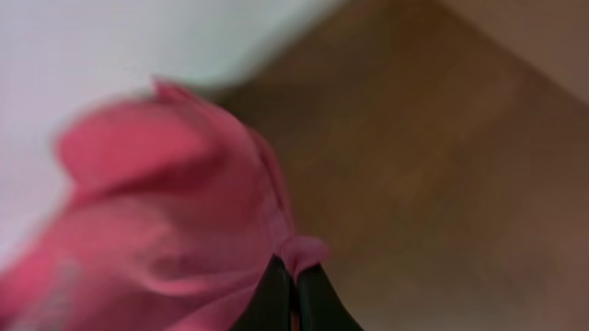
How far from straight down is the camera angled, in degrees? 20
